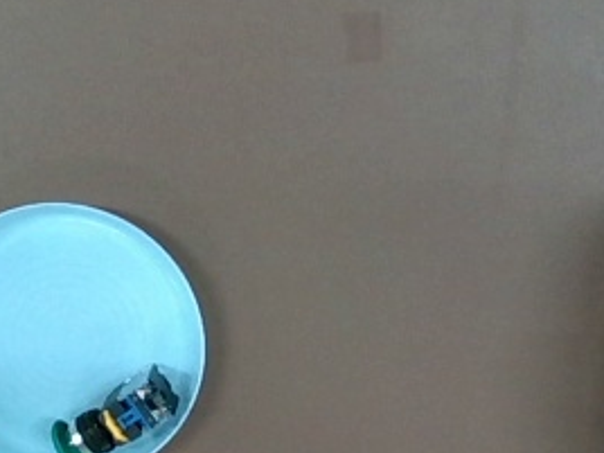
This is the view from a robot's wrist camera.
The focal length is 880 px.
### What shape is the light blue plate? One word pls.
Round

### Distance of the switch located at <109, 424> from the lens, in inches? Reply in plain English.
Approximately 21.1 inches.

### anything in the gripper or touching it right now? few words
nothing visible

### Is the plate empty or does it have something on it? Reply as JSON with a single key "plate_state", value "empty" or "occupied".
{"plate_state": "occupied"}

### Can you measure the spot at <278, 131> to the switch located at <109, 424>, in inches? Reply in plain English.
Approximately 8.4 inches.

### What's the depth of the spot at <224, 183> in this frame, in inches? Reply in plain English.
The camera is 22.0 inches from the spot at <224, 183>.

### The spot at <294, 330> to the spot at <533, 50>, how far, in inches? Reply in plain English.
It's about 9.1 inches.

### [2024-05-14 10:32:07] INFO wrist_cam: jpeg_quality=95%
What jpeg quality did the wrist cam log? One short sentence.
The wrist cam logged a JPEG quality of 95%.

